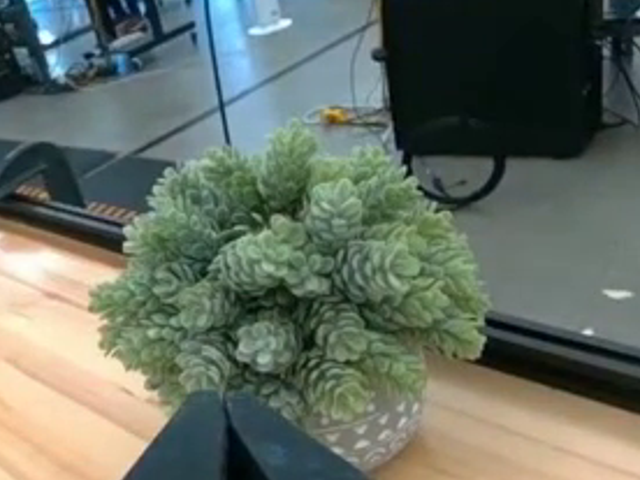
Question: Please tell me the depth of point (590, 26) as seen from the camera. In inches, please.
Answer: Roughly 93.1 inches

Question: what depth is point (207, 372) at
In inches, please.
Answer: Roughly 10.1 inches

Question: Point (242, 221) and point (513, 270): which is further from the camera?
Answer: Point (513, 270)

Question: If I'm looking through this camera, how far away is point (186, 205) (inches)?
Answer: Roughly 11.5 inches

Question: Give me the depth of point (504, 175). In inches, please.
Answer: Roughly 98.0 inches

